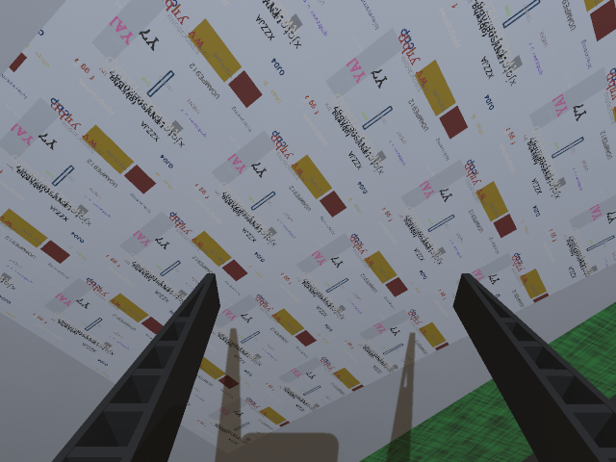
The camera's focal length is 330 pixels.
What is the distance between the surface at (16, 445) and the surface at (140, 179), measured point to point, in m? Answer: 0.208 metres
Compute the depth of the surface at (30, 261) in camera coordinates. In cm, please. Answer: 14.1 centimetres
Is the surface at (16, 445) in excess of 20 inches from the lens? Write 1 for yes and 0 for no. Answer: 0
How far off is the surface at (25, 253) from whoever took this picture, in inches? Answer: 5.5 inches
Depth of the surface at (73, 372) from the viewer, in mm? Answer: 174 millimetres
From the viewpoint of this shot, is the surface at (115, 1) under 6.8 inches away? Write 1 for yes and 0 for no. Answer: 1
